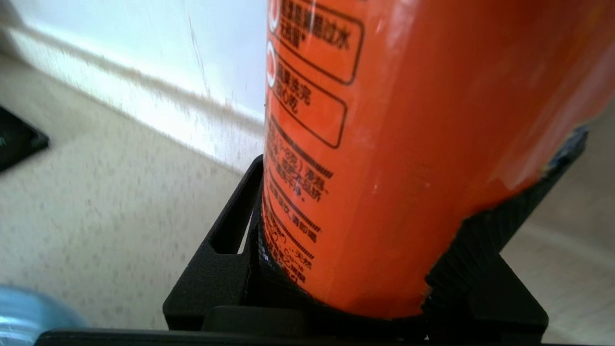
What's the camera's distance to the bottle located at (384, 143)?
4.6 cm.

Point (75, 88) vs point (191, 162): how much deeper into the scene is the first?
7.1 cm.

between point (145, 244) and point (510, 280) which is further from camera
Point (145, 244).

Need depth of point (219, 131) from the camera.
22.3 cm.

